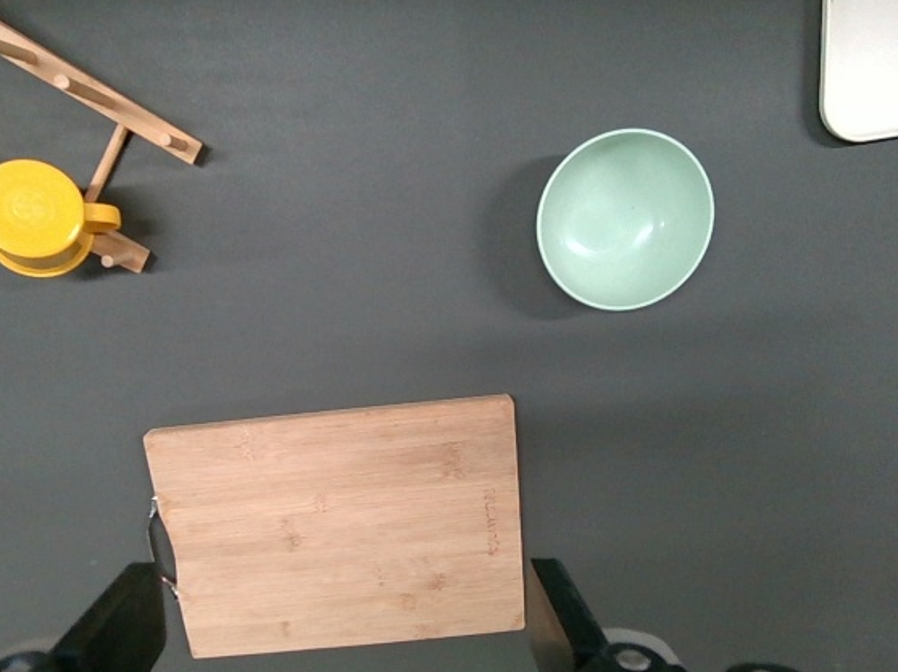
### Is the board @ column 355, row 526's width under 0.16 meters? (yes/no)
No.

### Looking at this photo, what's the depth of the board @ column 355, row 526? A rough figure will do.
23 inches.

